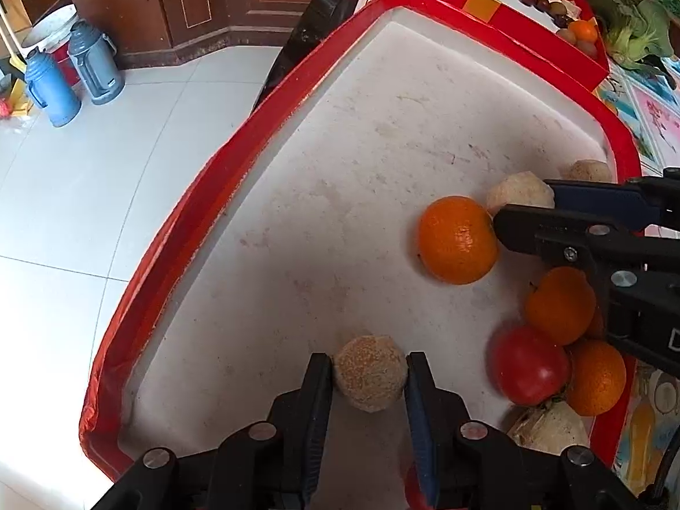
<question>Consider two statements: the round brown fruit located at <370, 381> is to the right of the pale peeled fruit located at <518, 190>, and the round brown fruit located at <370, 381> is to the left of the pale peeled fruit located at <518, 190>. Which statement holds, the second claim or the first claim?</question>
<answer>The second claim</answer>
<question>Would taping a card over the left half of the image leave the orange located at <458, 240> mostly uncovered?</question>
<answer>Yes</answer>
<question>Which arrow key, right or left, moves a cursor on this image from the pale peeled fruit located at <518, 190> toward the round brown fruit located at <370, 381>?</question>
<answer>Left</answer>
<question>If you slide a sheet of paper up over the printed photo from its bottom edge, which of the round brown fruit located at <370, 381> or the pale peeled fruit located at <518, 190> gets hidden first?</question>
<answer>The round brown fruit</answer>
